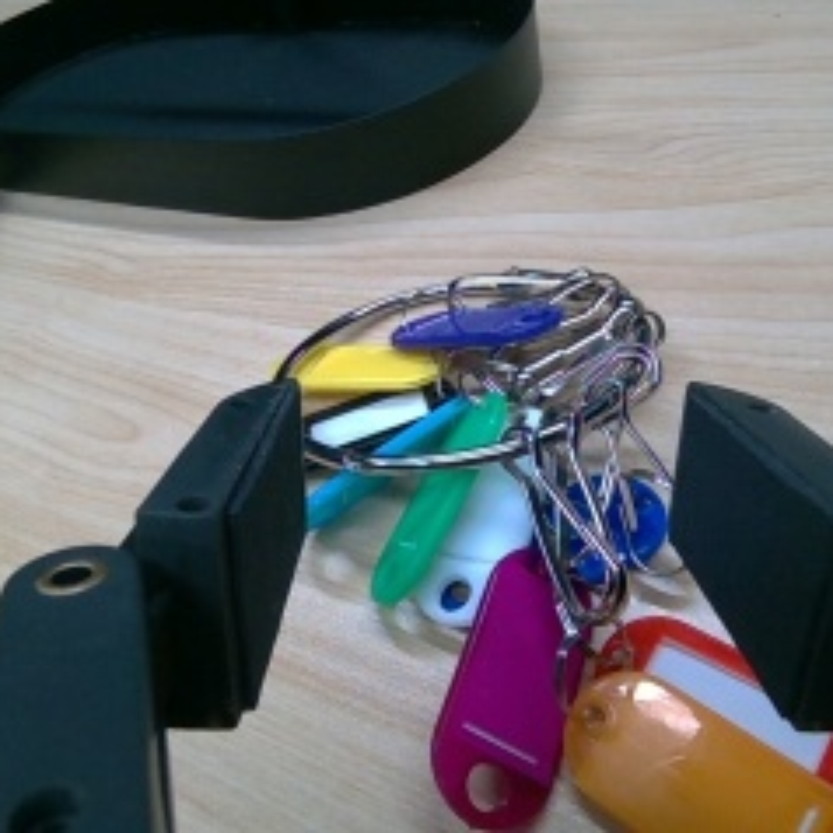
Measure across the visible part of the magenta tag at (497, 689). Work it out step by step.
Physical size ≈ 1.7 cm
Edges: (449, 689), (554, 689)
Apparent size = 554 - 449 = 105 px
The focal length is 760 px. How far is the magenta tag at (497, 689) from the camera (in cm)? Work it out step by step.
Distance = focal length · physical size / apparent size = 760 · 1.7 / 105 = 12.3 cm
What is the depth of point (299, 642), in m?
0.15
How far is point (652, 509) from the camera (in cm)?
14.8
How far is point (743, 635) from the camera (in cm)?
8.7
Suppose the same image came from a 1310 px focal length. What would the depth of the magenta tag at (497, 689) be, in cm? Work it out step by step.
Distance = focal length · physical size / apparent size = 1310 · 1.7 / 105 = 21.2 cm
